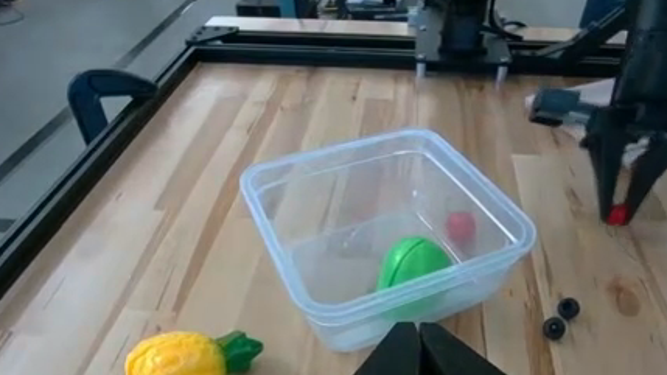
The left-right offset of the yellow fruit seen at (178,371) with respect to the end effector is 12.7 centimetres to the left.
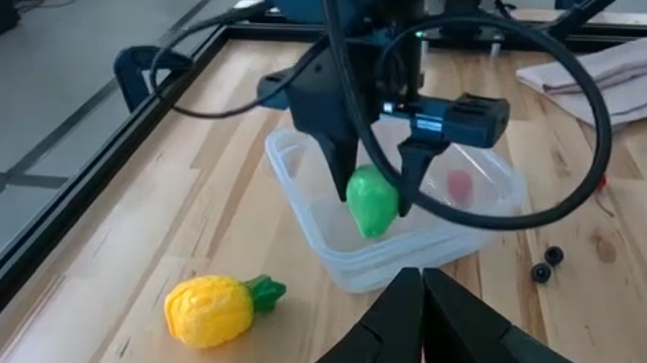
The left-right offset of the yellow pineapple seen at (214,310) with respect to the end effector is 12.5 centimetres to the left.
